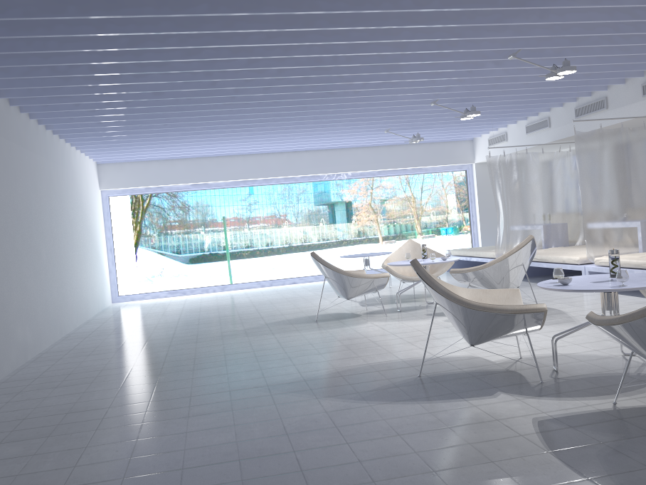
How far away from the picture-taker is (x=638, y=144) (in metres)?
7.32

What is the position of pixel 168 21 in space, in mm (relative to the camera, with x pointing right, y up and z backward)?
(-1077, 1541, -4422)

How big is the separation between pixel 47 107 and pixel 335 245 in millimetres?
7841

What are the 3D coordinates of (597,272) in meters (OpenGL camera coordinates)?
(3.16, -0.34, -7.20)

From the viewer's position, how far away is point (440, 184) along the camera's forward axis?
14.1 meters

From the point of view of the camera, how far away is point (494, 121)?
1010 cm

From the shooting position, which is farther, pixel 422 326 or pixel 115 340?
pixel 115 340

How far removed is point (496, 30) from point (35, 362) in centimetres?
506

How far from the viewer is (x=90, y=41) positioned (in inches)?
184

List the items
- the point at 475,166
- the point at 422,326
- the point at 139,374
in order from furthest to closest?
the point at 475,166
the point at 422,326
the point at 139,374

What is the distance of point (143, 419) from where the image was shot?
12.0 ft

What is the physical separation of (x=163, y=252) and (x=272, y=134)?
4.69 meters

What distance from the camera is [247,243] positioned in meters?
13.3

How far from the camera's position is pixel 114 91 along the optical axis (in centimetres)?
604

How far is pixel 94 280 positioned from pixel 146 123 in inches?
124

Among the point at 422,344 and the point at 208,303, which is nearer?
the point at 422,344

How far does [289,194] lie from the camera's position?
13.4 meters

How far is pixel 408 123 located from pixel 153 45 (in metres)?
5.41

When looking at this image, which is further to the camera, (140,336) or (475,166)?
(475,166)

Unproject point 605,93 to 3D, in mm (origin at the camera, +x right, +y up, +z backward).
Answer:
(3684, 1937, -8173)

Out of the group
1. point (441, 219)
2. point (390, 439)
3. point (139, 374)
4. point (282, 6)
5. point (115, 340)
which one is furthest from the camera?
point (441, 219)

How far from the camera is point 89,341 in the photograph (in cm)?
689

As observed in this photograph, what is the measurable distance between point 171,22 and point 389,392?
2906 millimetres
